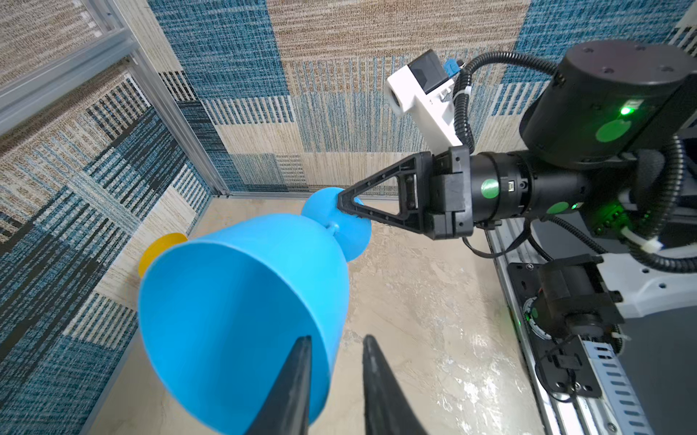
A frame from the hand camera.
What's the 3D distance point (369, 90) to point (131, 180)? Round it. Approx. 52 centimetres
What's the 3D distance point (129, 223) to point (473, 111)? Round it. Approx. 74 centimetres
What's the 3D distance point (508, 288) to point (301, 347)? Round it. Approx. 52 centimetres
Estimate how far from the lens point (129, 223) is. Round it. Approx. 51 centimetres
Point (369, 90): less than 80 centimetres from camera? Yes
